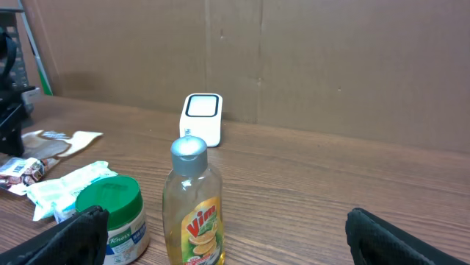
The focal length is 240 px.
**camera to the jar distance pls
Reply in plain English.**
The depth is 0.262 metres.

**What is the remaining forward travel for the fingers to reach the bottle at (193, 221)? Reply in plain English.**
0.088 metres or so.

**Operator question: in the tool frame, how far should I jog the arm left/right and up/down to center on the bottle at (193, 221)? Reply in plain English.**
It's 0.036 metres to the left and 0.089 metres down.

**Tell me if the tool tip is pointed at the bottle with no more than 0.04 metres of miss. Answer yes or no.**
no

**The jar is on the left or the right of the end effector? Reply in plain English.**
Left!

